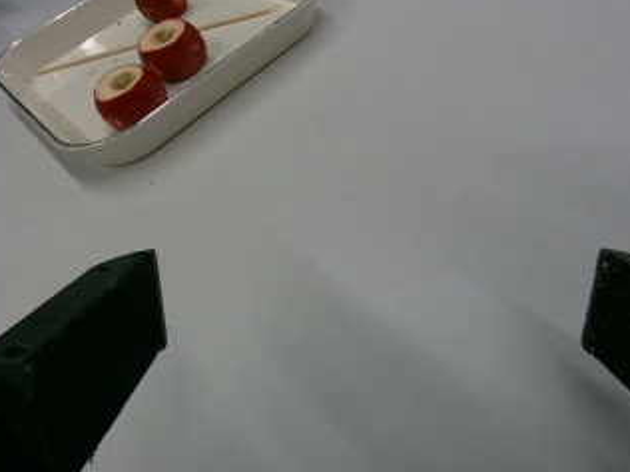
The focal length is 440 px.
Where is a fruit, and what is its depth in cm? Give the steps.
Pixel: (128, 92)
Opposite edges: (98, 112), (157, 74)
Apparent span = sqrt((157 - 98)**2 + (112 - 74)**2) = 70 px
True span ~ 3.0 cm
Distance from the camera = focal length * true span / apparent span = 440 * 3.0 / 70 = 18.9 cm
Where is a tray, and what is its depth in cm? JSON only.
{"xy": [200, 100], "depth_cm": 19.0}
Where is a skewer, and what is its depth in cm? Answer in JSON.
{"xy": [240, 18], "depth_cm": 24.0}
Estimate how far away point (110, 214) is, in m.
0.174
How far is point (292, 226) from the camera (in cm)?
15.0
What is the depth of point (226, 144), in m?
0.184
